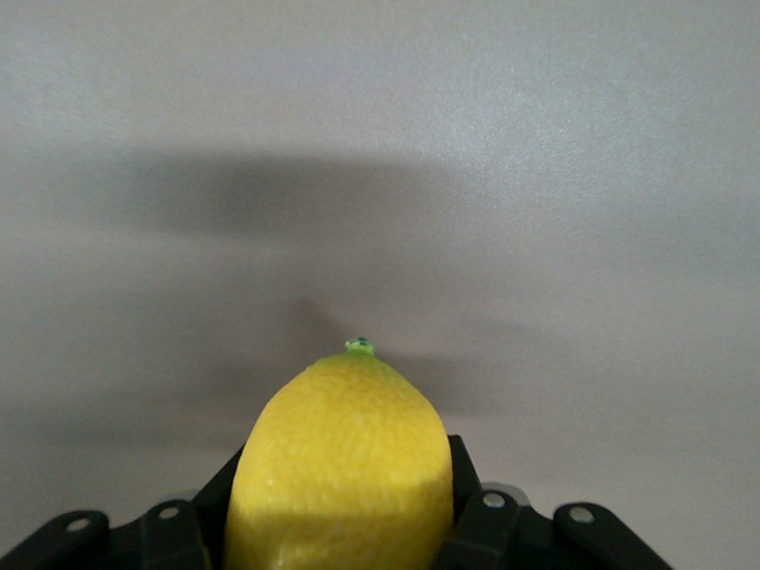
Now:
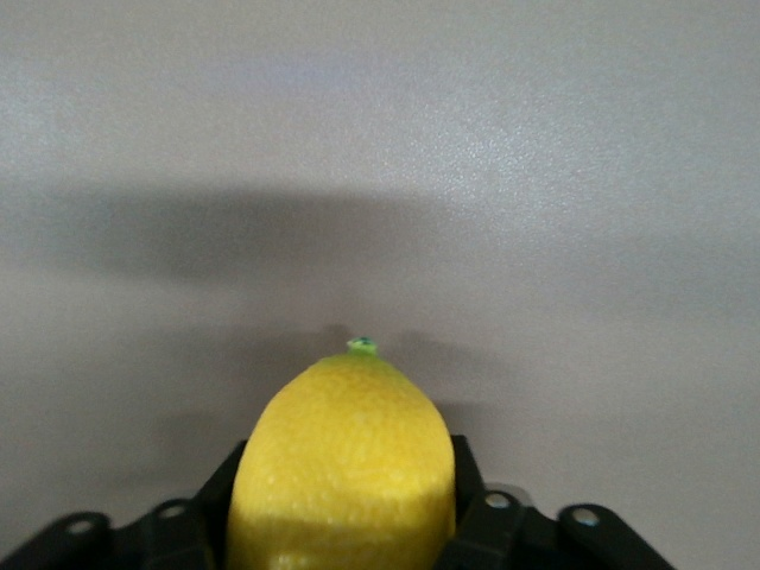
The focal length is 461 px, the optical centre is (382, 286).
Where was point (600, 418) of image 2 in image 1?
[577, 408]
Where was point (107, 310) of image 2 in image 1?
[179, 318]
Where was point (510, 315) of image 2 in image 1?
[502, 324]
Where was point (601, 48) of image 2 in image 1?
[581, 105]
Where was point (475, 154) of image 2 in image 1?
[474, 195]
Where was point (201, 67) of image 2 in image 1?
[250, 126]
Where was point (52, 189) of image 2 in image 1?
[135, 224]
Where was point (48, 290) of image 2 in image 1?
[133, 302]
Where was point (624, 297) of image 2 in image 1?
[598, 310]
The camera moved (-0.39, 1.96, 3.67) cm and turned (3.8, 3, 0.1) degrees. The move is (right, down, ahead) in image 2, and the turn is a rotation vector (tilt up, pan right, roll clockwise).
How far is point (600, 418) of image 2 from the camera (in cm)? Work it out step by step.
Match in image 1: (577, 408)
Lens distortion: small
With the camera's turn undone = (577, 408) rotated by (-3.8, -3, -0.1) degrees = (553, 438)
Parallax in x = 553 - 600 = -47 px
Pixels from centre = 553 - 382 = 171 px
Depth = (focal length × move right - pixels from centre × move ahead) / parallax = (461 × (-0.39) - 171 × 3.67) / (-47) = (-179.79 - 627.57) / (-47) = -807.36 / (-47) = 17.2 cm
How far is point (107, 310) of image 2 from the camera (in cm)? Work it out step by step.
Match in image 1: (179, 318)
Lens distortion: small
With the camera's turn undone = (179, 318) rotated by (-3.8, -3, -0.1) degrees = (148, 351)
Parallax in x = 148 - 107 = 41 px
Pixels from centre = 148 - 382 = -234 px
Depth = (focal length × move right - pixels from centre × move ahead) / parallax = (461 × (-0.39) - (-234) × 3.67) / 41 = (-179.79 - (-858.78)) / 41 = 678.99 / 41 = 16.6 cm
